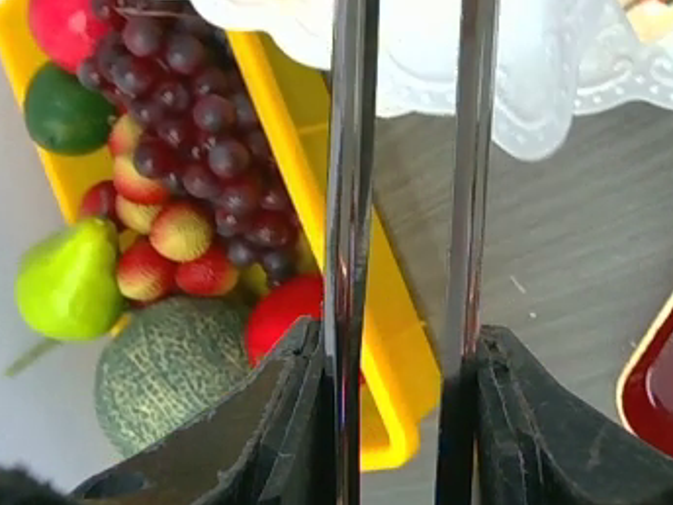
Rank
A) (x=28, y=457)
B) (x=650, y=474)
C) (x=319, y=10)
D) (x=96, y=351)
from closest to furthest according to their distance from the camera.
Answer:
(x=650, y=474), (x=319, y=10), (x=28, y=457), (x=96, y=351)

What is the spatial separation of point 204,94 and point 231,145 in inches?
1.23

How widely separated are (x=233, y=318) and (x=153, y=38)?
0.181 meters

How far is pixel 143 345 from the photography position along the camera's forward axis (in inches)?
18.61

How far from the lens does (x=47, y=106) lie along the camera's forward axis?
519 millimetres

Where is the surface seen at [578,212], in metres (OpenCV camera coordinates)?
(0.117, -0.019, 0.363)

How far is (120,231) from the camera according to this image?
0.518 meters

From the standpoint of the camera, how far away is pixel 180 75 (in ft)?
1.345

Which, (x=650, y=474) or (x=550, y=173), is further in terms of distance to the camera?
(x=550, y=173)

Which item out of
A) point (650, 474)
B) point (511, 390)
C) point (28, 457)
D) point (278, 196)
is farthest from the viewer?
point (28, 457)

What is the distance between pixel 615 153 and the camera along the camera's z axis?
34.1 cm

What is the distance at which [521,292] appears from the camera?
399 mm

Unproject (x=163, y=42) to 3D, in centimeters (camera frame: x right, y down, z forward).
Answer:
(-8.7, -10.7, 39.9)

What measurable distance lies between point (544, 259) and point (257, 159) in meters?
0.159

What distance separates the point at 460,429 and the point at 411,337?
325 millimetres

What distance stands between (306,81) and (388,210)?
8.7 centimetres

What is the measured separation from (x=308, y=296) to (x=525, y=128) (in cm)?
24.7

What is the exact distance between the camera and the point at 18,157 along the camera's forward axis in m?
0.586

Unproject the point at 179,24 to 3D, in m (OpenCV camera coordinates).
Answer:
(-0.080, -0.118, 0.404)

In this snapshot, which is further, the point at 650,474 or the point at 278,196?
the point at 278,196

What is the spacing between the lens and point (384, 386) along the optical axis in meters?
0.400

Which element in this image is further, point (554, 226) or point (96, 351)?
point (96, 351)

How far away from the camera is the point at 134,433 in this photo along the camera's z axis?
19.21 inches
